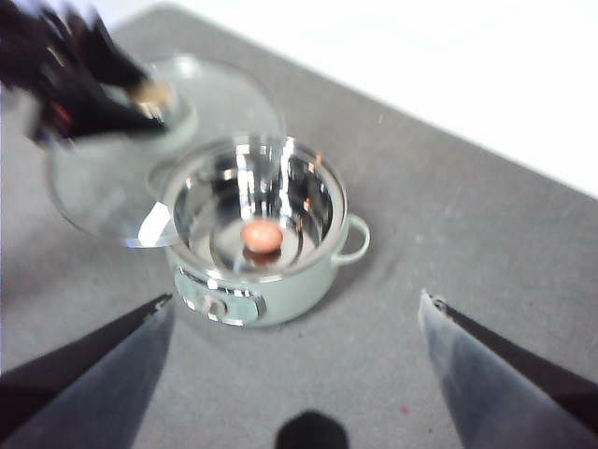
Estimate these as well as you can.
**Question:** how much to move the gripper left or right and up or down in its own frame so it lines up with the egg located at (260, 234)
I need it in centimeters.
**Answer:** 6 cm left, 14 cm down.

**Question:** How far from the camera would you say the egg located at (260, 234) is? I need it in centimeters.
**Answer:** 56 cm.

